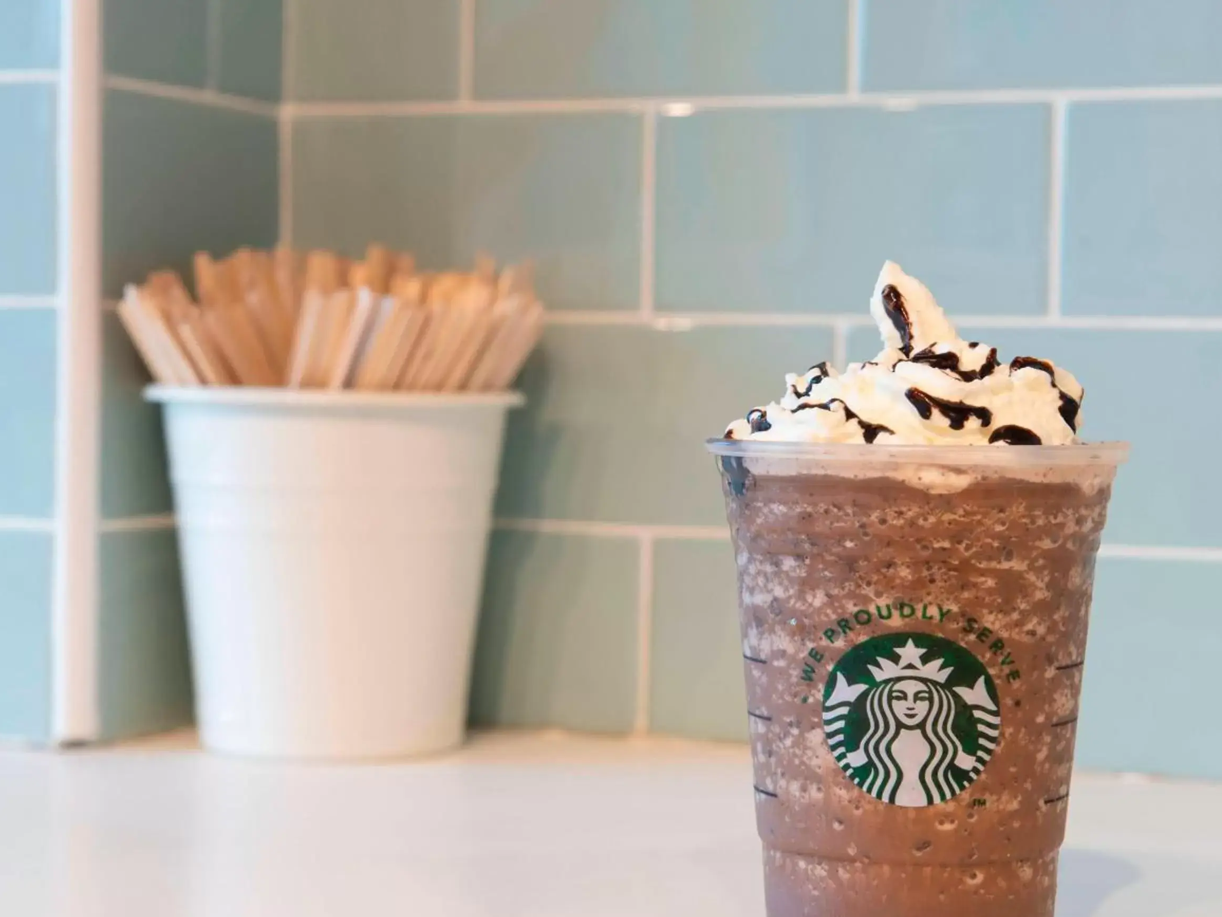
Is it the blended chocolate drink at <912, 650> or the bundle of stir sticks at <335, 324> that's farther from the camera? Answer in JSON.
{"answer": "bundle of stir sticks"}
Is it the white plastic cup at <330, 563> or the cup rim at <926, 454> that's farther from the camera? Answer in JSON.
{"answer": "white plastic cup"}
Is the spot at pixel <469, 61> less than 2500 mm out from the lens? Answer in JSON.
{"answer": true}
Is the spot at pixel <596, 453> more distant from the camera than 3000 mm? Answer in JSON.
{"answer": false}
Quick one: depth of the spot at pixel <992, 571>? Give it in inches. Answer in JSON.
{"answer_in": 27.3}
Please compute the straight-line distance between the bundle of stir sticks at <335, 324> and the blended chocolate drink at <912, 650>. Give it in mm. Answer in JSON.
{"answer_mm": 316}
